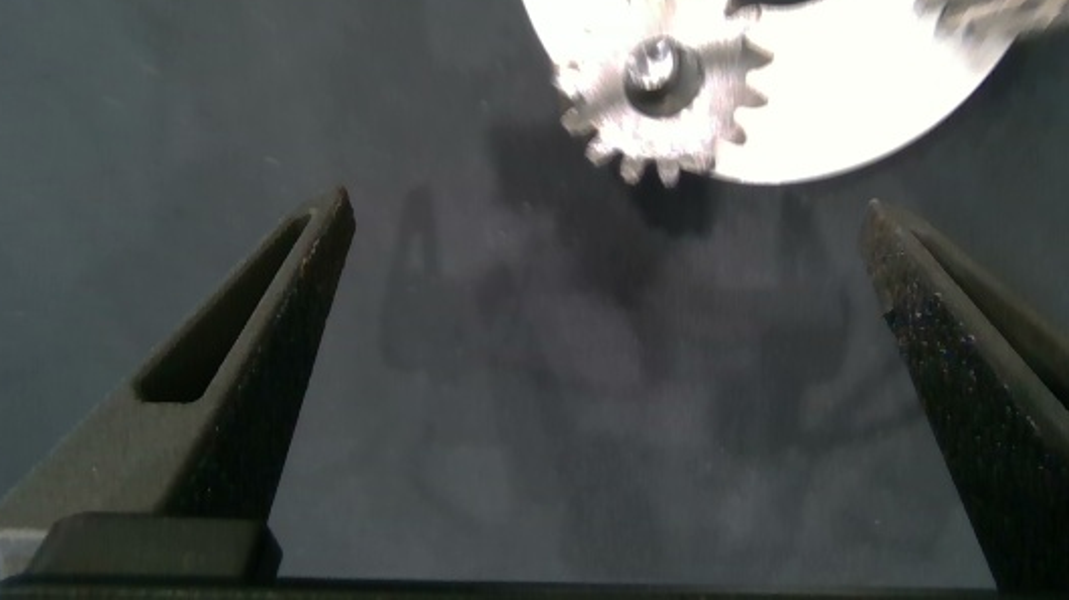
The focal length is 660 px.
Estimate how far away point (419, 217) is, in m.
0.18
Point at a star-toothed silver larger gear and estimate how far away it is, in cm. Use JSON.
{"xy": [653, 85], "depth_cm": 12.9}
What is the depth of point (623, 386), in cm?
19.3
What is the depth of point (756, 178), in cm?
17.6
